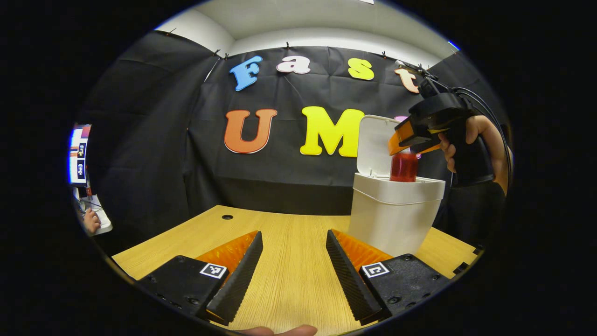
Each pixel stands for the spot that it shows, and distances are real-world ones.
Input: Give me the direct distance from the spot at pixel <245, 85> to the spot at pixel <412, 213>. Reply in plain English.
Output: The distance from the spot at pixel <245, 85> to the spot at pixel <412, 213> is 99.5 cm.
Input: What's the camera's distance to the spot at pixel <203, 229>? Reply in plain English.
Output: The depth of the spot at pixel <203, 229> is 40.2 cm.
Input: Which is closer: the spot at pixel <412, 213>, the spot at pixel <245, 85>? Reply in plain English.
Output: When the spot at pixel <412, 213> and the spot at pixel <245, 85> are compared by distance to the camera, the closer is the spot at pixel <412, 213>.
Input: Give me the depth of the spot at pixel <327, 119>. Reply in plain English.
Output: From the viewpoint of this photo, the spot at pixel <327, 119> is 70.6 cm away.
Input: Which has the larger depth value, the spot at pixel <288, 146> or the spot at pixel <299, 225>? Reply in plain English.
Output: Ranking the spot at pixel <288, 146> and the spot at pixel <299, 225> by depth, the farther comes out as the spot at pixel <288, 146>.
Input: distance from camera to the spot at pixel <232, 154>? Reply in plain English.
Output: The z-distance from the camera to the spot at pixel <232, 154> is 72.2 cm.
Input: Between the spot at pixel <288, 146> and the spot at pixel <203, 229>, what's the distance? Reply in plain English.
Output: The spot at pixel <203, 229> lies at a distance from the spot at pixel <288, 146> of about 56.4 cm.
